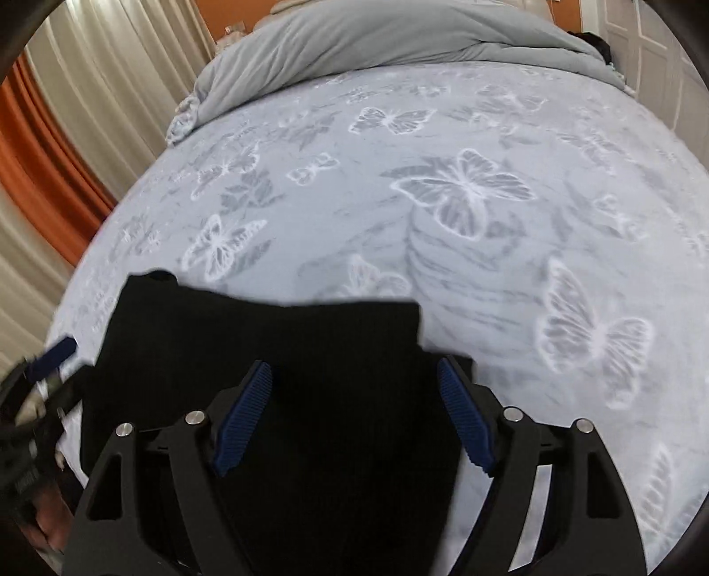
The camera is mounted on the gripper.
Input: Is the surface at column 445, row 422 further away from the camera than the surface at column 204, row 111?
Output: No.
Input: Range to the surface at column 497, row 213 (inches)? Use a full sentence.
Output: The surface at column 497, row 213 has a depth from the camera of 8.1 inches.
Input: is the surface at column 346, row 482 more distant from the lens than the surface at column 131, row 224
Output: No.
Input: Out of the surface at column 172, row 337 and the surface at column 326, row 460, which one is the farther away? Use a full sentence.
Output: Looking at the surface at column 172, row 337 and the surface at column 326, row 460, the one further back is the surface at column 172, row 337.
